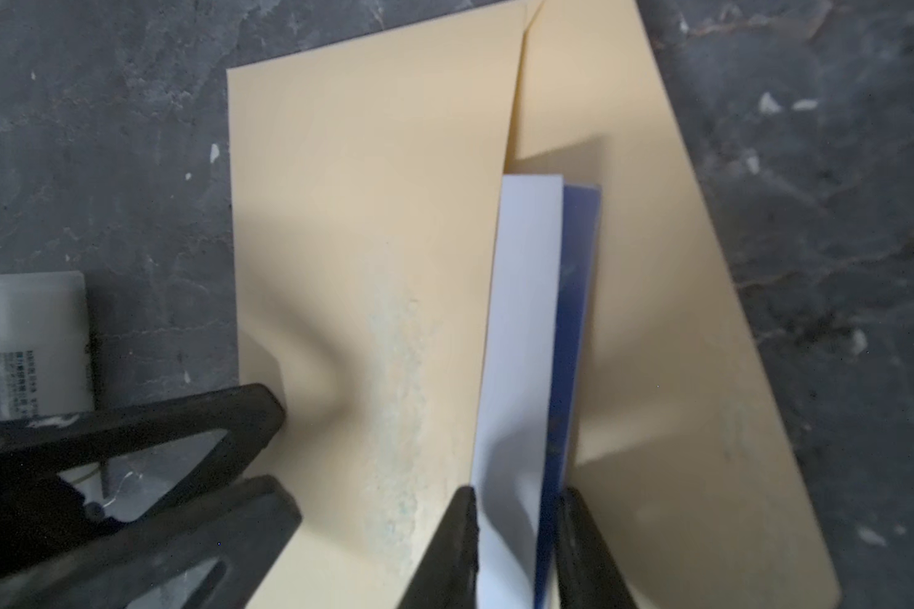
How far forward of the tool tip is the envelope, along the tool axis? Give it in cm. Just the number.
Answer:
5.4
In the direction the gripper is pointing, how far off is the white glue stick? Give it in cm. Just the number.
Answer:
7.9
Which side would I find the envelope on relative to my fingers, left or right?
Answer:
left
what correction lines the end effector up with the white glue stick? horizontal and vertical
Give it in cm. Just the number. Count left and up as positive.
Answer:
+18.4, +0.5
